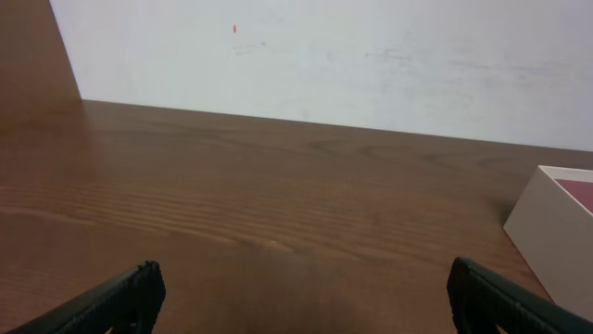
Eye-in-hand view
### Find: distance between gripper tips and the container at column 548, row 227. [cm] Roughly is fine. Just the number.
31

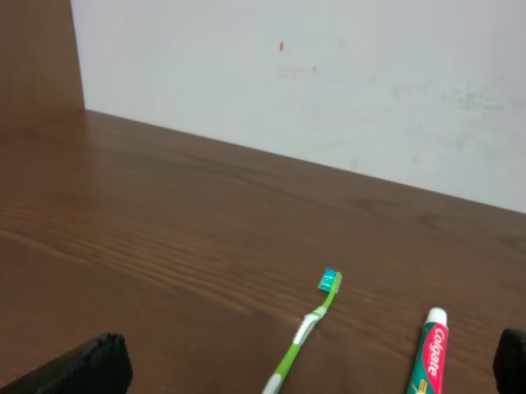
### Find: distance between gripper tips and the toothpaste tube at column 423, row 379. [cm] Roughly is fine. Just the number.
22

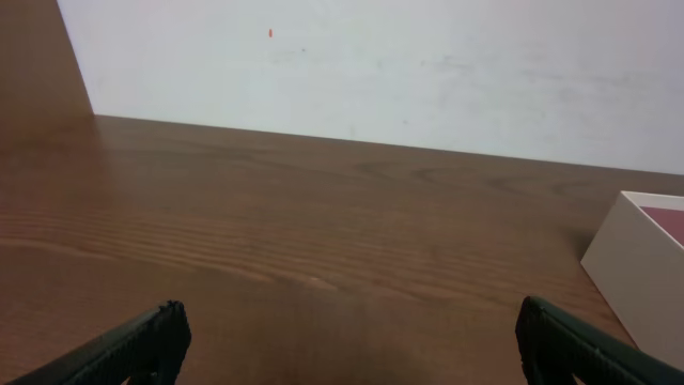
### Find: distance between gripper tips and the container at column 632, row 266. [cm] Roughly is fine. Just the number.
32

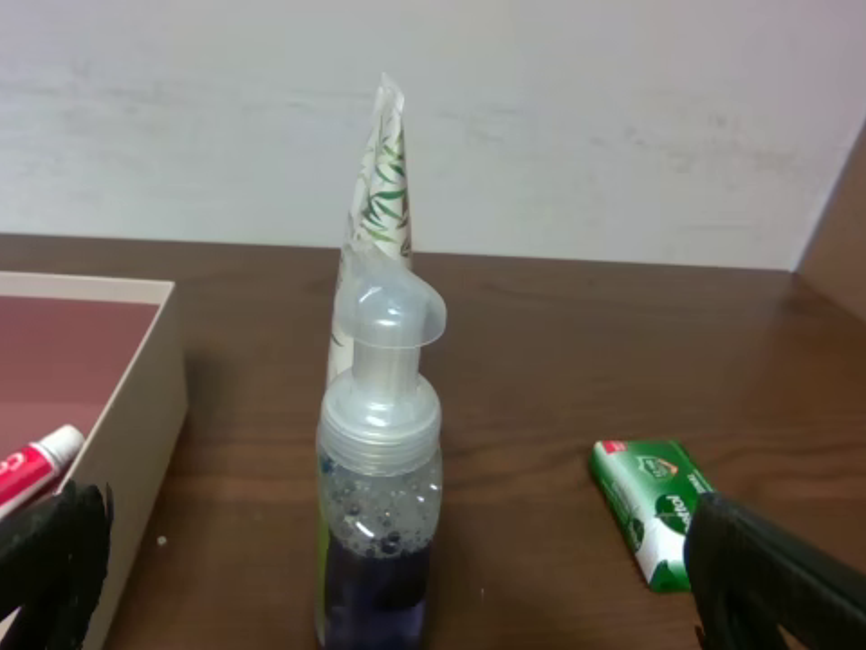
### Find: distance between gripper tips and the pump bottle at column 377, row 488. [cm] Roughly is fine. Just the number.
9

